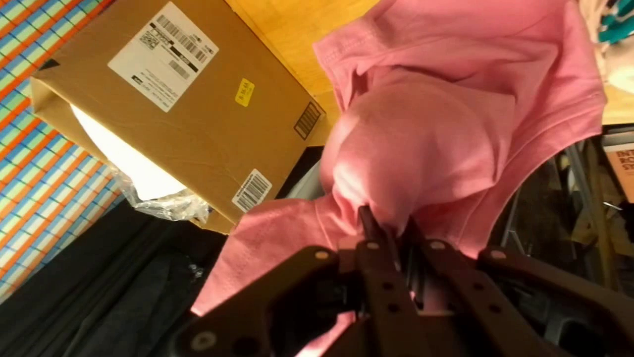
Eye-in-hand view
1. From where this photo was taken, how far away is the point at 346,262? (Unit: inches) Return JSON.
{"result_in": 4.9}
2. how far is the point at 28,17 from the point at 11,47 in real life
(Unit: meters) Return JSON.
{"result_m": 0.082}
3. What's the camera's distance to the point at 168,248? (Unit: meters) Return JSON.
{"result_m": 0.901}
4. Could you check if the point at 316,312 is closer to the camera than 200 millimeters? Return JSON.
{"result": true}
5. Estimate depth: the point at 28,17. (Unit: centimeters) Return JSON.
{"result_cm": 83.0}
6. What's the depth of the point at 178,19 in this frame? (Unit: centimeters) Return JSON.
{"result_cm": 58.9}
